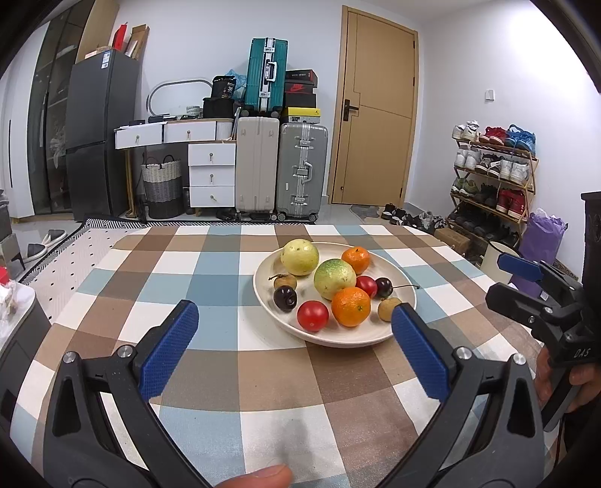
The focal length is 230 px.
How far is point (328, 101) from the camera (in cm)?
231.5
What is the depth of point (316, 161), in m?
2.020
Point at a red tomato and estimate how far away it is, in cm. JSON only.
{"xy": [311, 315], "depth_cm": 21.5}
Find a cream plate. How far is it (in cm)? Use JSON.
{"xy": [374, 331], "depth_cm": 22.9}
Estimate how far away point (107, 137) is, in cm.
142.1
